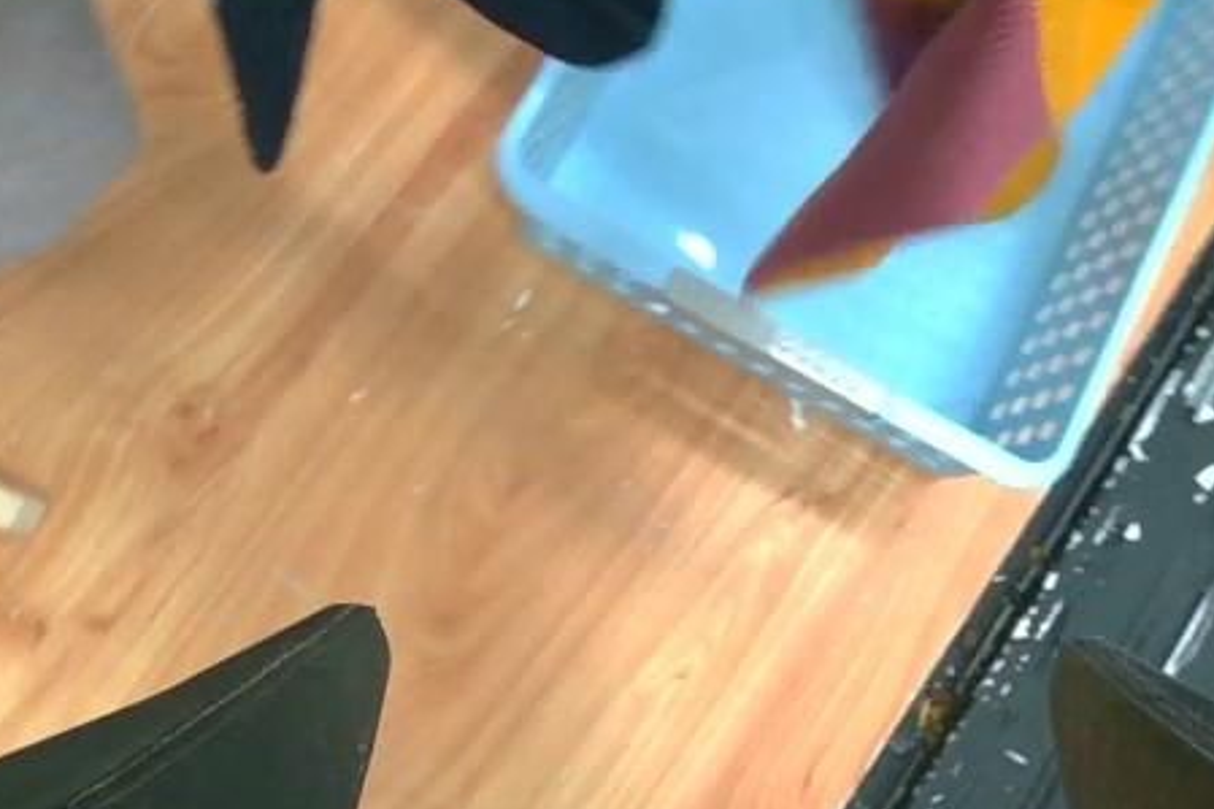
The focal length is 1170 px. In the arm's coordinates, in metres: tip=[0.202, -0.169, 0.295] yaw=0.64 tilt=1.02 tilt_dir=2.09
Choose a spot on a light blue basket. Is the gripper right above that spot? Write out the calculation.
Light blue basket: at (953, 350)
Spot straight below the gripper: (568, 646)
Error right in the image ≈ 0.149 m
Error up in the image ≈ 0.120 m
Image right, in the arm's axes = (cos(yaw), sin(yaw)) = (cos(0.64), sin(0.64)) = (0.802, 0.597)
Image up, in the arm's axes = (-sin(yaw), cos(yaw)) = (-0.597, 0.802)
Move = error right × image right + error up × image up = 0.149 × (0.802, 0.597) + 0.120 × (-0.597, 0.802) = (0.048, 0.185) m
New position = tip + move = (0.202, -0.169) + (0.048, 0.185) = (0.250, 0.016) m
Distance to move = √(0.048² + 0.185²) = 0.191 m
Lined up (within 0.02 m)? 0.191 ≥ 0.02, so no
